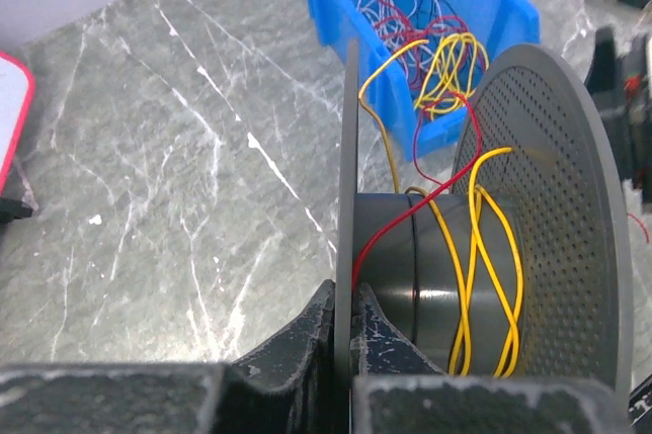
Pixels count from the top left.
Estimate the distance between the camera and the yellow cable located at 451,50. 45.6 centimetres
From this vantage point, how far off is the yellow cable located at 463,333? 15.4 centimetres
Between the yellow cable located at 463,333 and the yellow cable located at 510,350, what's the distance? 1.7 centimetres
